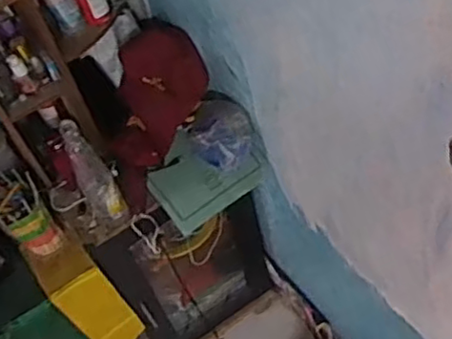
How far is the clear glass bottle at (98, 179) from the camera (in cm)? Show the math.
Endpoints: (64, 119), (118, 224)
Actual span ≈ 22.6 cm
Span in pixels = √((118 - 64)² + (224 - 119)²) = 118 px
Focal length ≈ 660 px
Depth = focal length · actual span / span in pixels = 660 · 22.6 / 118 = 126.4 cm
